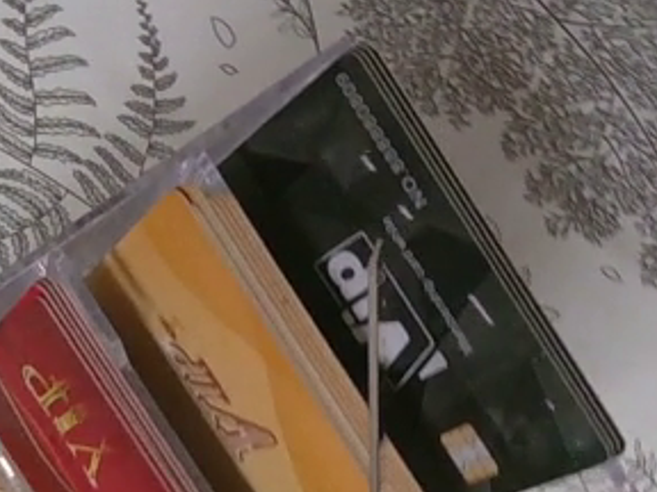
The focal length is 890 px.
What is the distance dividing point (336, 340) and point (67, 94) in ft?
0.321

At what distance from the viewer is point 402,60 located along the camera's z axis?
0.226 metres

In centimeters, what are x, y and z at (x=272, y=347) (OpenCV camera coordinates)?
(-1.0, 1.8, 16.0)

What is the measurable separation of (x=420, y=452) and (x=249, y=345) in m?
0.041

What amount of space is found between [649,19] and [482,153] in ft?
0.183

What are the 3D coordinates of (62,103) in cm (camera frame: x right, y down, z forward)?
(-6.5, -3.5, 22.3)

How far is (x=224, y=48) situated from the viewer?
0.225m

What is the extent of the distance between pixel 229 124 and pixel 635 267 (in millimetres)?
115

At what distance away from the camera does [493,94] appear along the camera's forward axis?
0.226 metres

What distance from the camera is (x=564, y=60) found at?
227 millimetres

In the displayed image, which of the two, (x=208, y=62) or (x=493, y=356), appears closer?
(x=493, y=356)

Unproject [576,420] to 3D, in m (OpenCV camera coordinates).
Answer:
(0.043, 0.030, 0.151)

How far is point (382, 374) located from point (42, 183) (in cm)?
10.2

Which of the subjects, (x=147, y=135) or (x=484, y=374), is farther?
(x=147, y=135)

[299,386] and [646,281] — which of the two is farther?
[646,281]

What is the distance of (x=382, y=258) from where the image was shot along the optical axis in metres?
0.165

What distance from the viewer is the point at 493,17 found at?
22.8 centimetres

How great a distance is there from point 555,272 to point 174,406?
0.331 feet

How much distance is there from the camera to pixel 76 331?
17.0 cm

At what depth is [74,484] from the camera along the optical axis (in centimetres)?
19.1

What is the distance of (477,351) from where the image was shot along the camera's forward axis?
0.522 ft
